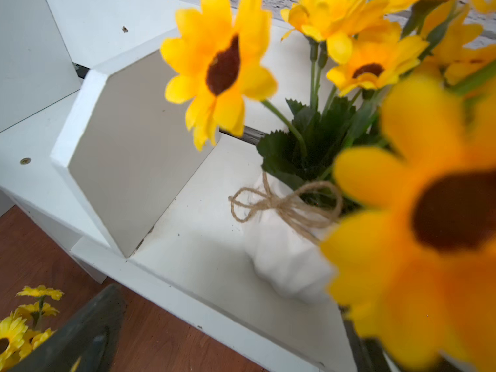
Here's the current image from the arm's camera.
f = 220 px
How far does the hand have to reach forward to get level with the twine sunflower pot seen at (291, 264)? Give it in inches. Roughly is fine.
Approx. 1 inch.
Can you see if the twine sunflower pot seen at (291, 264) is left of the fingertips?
no
